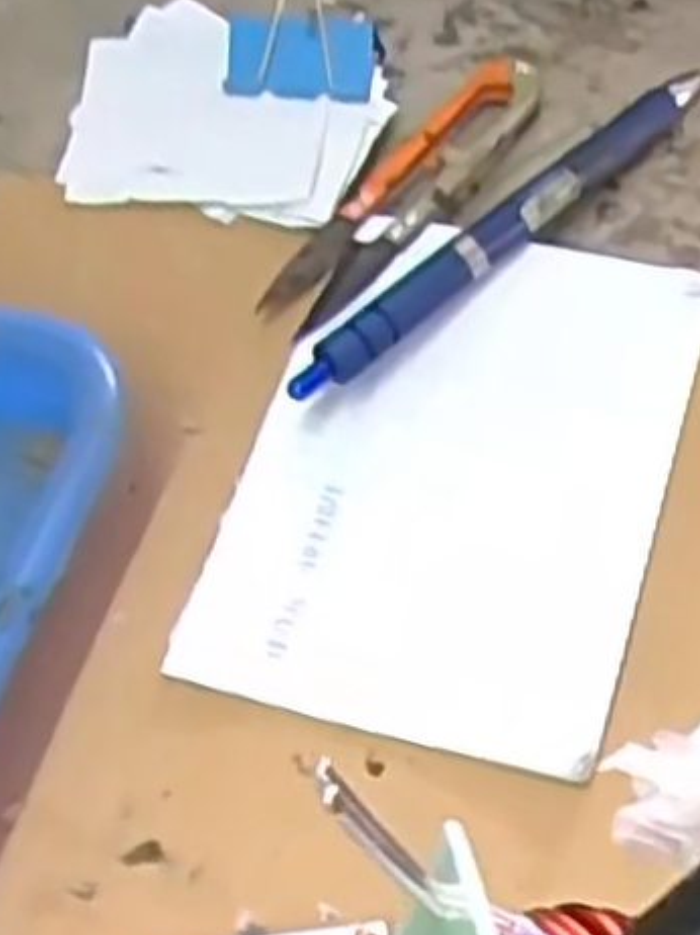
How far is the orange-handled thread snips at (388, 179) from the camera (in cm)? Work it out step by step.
Endpoints: (260, 298), (535, 70)
Actual span ≈ 9.2 cm
Span in the image = √((535 − 260)² + (298 − 70)²) = 357 px
Focal length ≈ 1390 px
Distance from the camera = focal length × actual span ÷ span in the image = 1390 × 9.2 ÷ 357 = 35.8 cm
